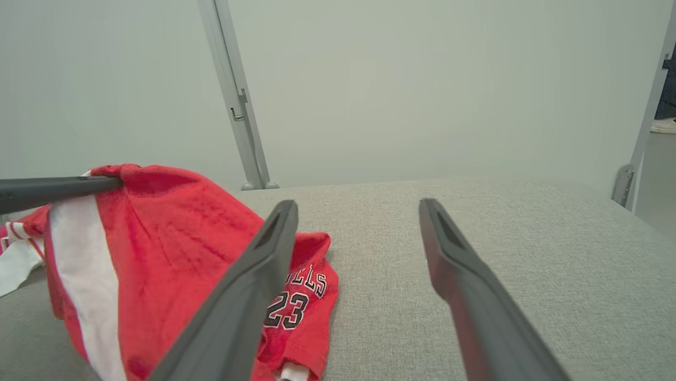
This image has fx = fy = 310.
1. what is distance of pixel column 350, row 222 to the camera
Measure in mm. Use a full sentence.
The z-distance from the camera to pixel column 350, row 222 is 384 mm.
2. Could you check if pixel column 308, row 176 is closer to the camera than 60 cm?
No
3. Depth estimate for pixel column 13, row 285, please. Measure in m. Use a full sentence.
The distance between the lens and pixel column 13, row 285 is 0.346 m.
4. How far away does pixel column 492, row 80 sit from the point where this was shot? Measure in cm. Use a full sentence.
Pixel column 492, row 80 lies at roughly 65.2 cm from the camera.
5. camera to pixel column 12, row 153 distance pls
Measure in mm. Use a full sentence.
The z-distance from the camera to pixel column 12, row 153 is 897 mm.
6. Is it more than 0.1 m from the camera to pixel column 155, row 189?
Yes
